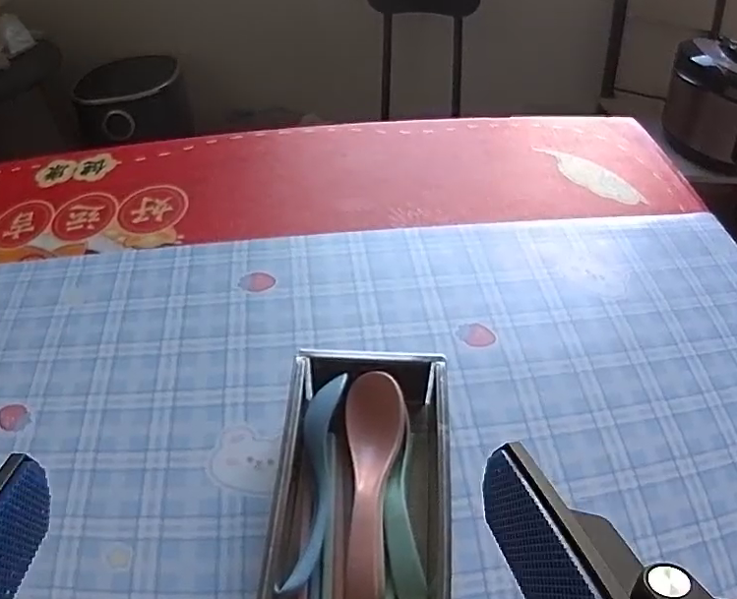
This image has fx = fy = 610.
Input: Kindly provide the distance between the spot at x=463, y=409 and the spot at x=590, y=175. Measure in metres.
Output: 0.35 m
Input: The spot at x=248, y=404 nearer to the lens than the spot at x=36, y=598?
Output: No
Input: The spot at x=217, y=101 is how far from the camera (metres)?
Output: 1.35 m
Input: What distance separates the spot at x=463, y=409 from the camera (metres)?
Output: 0.41 m
